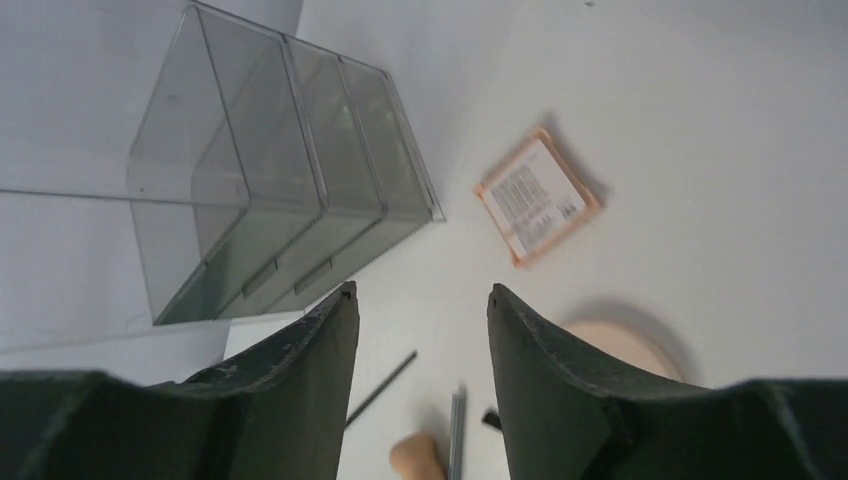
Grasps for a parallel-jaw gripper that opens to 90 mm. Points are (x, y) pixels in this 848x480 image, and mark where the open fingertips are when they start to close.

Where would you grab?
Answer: [[489, 235], [583, 153]]

